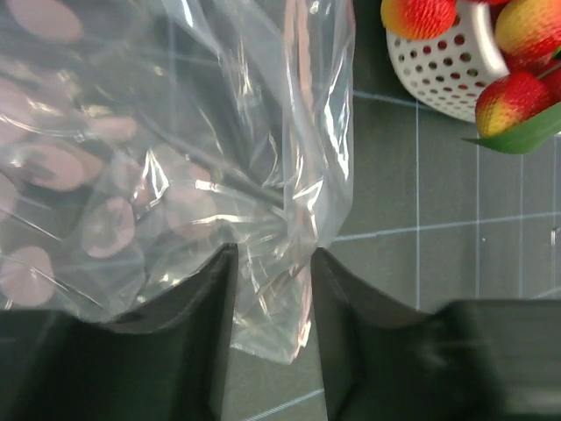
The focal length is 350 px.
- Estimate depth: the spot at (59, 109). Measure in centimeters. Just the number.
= 15.4
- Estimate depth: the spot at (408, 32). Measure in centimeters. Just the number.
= 18.8
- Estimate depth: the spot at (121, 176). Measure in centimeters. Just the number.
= 16.9
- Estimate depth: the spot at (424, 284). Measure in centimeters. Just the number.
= 31.0
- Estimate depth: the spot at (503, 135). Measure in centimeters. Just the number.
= 18.9
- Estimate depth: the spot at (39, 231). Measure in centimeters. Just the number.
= 15.1
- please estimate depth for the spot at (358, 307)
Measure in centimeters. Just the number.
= 8.0
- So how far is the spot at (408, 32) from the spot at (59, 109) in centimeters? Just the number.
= 18.2
